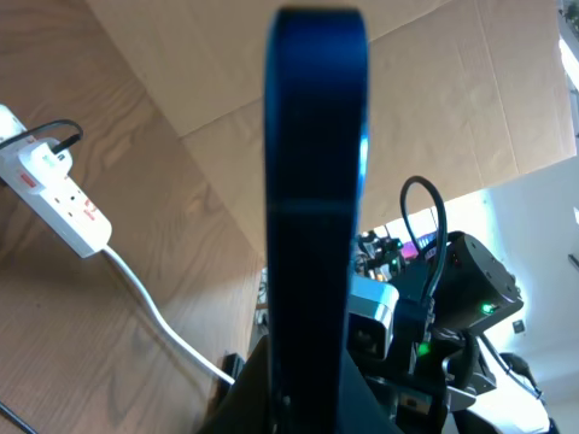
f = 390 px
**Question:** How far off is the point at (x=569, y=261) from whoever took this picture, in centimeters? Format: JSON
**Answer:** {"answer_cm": 419.9}

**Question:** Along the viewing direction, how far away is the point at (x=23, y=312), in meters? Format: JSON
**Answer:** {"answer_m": 0.424}

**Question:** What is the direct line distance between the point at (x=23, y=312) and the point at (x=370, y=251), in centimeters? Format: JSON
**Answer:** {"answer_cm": 246.1}

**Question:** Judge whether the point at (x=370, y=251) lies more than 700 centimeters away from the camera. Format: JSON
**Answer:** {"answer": false}

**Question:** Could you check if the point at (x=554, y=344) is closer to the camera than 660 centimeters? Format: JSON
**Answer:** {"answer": true}

